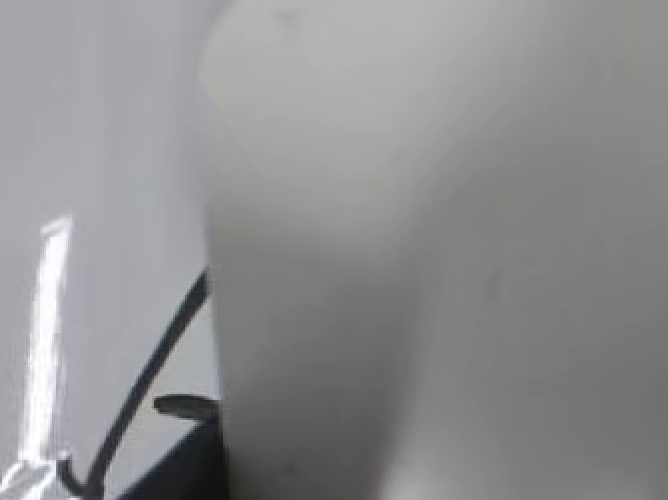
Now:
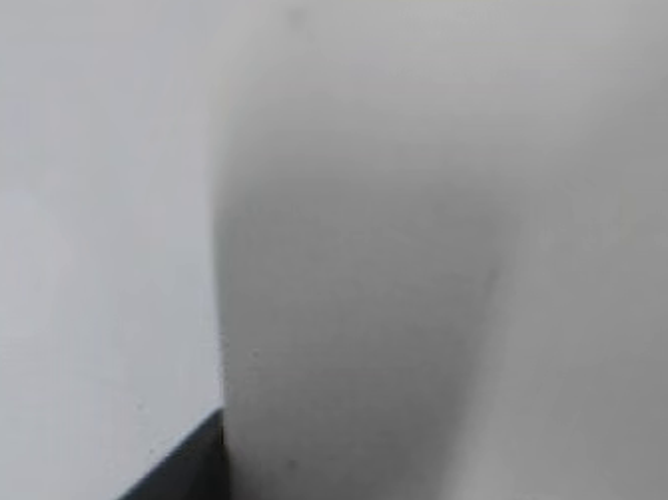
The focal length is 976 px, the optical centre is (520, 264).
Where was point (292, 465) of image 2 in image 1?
moved
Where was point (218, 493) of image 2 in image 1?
on the gripper
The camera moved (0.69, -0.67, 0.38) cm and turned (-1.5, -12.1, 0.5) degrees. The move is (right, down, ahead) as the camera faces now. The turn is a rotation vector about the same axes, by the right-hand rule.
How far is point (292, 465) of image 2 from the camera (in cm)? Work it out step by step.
In image 1: it moved, so can't triangulate
Depth by eye: about 10.0 cm
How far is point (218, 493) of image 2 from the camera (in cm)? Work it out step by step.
In image 1: it moves with the camera, so can't triangulate
Depth by eye: about 9.8 cm
